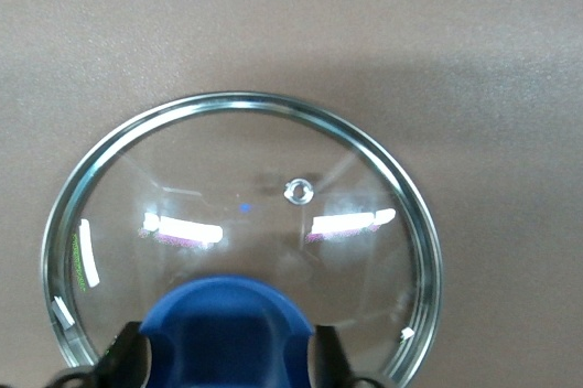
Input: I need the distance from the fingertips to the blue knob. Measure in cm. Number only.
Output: 2.3
